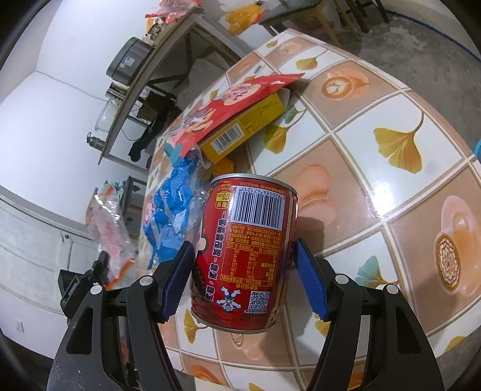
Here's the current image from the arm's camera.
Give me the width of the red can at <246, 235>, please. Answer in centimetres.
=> 5.5 cm
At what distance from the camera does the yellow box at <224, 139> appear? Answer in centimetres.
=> 21.4 cm
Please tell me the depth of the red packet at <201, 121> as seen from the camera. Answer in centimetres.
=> 23.2 cm
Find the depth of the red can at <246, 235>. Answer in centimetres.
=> 9.0 cm
